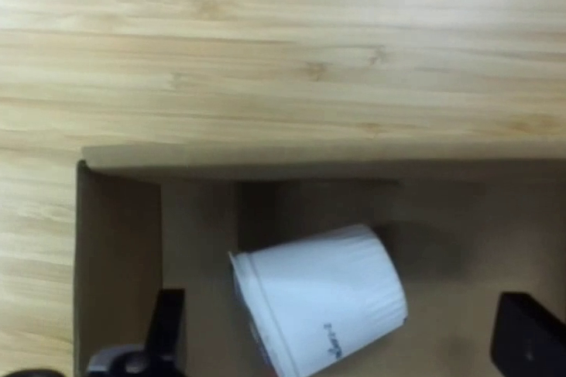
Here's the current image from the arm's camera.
Prompt: Please work out how wide the cup is. A rough figure will do.
Response: 5 centimeters

Prompt: Distance of the box from the lens? A rough figure will do.
Response: 13 centimeters

Prompt: What's the distance between the cup at (327, 301) and the box at (400, 152)? A rough figure will do.
Response: 5 centimeters

